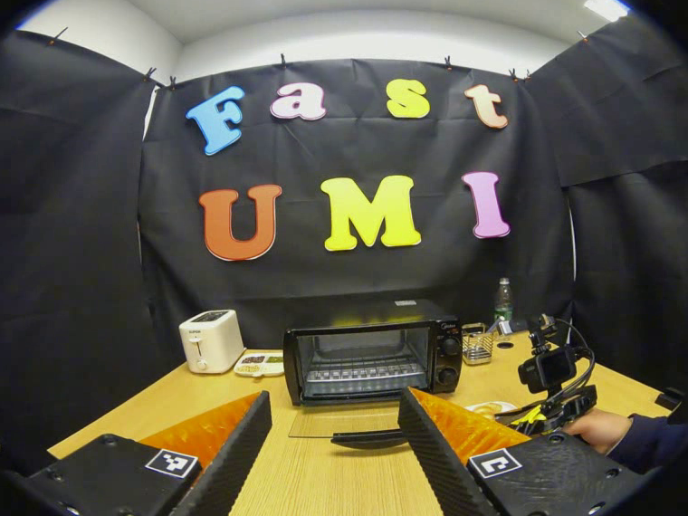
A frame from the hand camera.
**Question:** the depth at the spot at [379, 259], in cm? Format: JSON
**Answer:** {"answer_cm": 101.3}

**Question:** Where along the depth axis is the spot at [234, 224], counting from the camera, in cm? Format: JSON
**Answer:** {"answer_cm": 100.5}

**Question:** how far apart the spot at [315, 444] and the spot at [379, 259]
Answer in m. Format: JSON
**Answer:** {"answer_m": 0.736}

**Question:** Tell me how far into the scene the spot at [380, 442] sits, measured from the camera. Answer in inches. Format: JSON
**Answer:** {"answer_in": 13.3}

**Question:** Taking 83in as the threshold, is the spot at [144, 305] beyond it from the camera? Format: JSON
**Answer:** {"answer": false}

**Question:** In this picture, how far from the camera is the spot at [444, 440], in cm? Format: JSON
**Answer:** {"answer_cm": 8.2}

